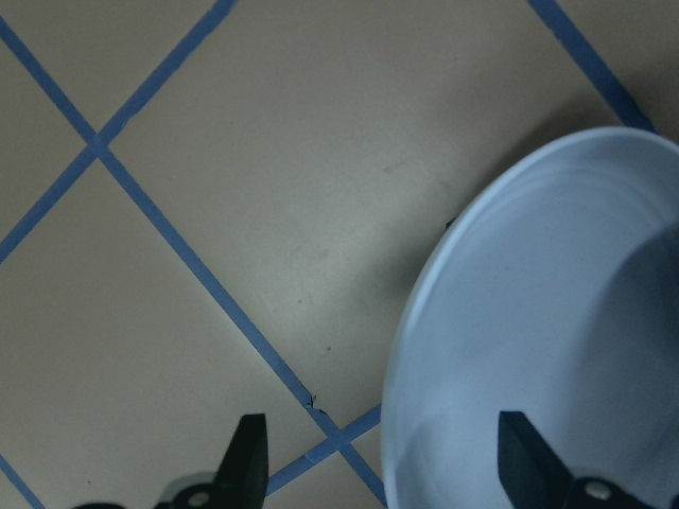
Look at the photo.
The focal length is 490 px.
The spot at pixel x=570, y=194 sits 20.2 centimeters from the camera.
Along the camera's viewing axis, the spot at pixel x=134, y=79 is 28.8 centimeters out.
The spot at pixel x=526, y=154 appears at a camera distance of 25.0 centimeters.
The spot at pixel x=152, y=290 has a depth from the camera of 31.3 centimeters.
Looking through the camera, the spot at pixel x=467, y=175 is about 25.8 centimeters away.
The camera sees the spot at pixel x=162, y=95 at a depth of 28.6 centimeters.
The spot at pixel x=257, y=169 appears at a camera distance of 28.2 centimeters.
